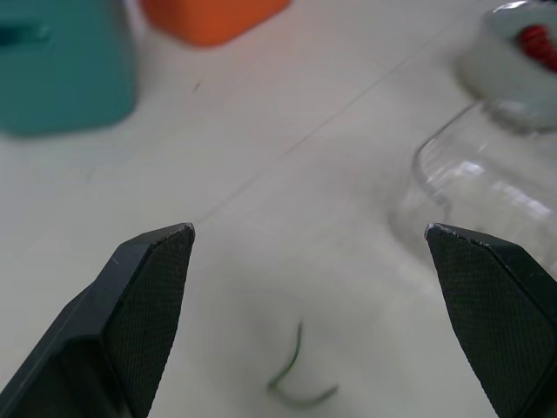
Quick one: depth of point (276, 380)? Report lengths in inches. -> About 8.8 in
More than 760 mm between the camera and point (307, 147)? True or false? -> False
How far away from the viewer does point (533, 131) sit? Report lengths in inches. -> About 15.2 in
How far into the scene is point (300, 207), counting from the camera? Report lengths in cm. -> About 31.4 cm
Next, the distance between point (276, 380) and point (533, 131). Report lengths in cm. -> About 38.8 cm
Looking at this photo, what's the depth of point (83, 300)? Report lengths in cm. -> About 6.0 cm
